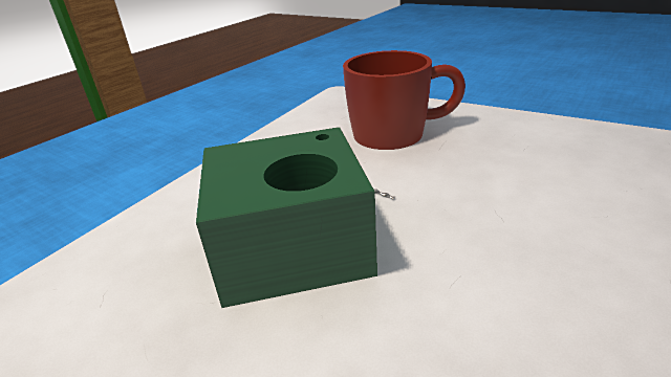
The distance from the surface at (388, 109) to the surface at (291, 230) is 6.6 inches.
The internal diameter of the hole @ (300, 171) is 1.6 inches.
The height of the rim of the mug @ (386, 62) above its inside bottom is 2.4 inches.
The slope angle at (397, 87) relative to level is 89°.
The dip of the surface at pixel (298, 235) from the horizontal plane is 90°.
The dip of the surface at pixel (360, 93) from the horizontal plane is 88°.
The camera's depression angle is 32°.
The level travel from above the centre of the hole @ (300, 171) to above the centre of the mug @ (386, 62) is 6.7 inches.
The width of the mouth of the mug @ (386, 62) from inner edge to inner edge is 2.6 inches.
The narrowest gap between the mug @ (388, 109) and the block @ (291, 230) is 3.0 inches.
